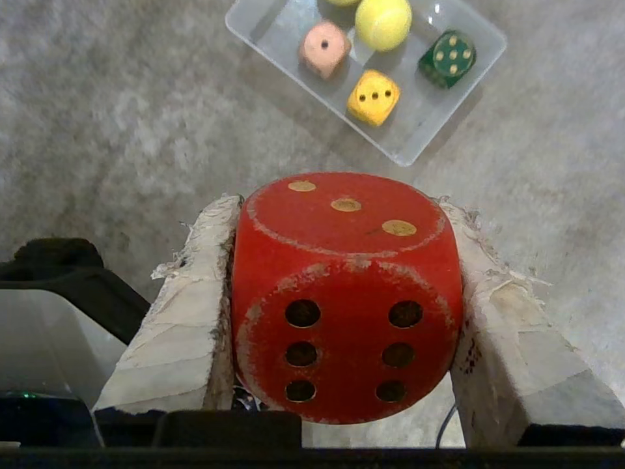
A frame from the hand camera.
Which one is closer to the lens, the surface at x=2, y=304 or the surface at x=127, y=142, in this image?
Answer:
The surface at x=2, y=304.
How far is the surface at x=146, y=123 from where the picture was taken? Report lengths in cm.
Answer:
About 54.2 centimetres.
Depth estimate for the surface at x=387, y=130, please. Report lengths in cm.
Answer:
About 53.8 centimetres.
The surface at x=551, y=51 to the surface at x=8, y=187, how far? Report lengths in cm.
Answer:
About 73.3 centimetres.
